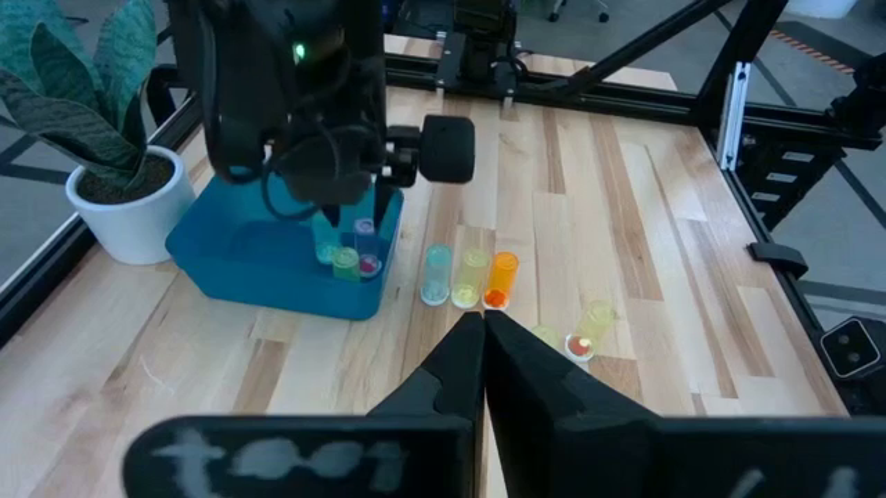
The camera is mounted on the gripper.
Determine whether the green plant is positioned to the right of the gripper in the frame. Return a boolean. False
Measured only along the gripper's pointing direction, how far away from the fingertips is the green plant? Approximately 247 mm.
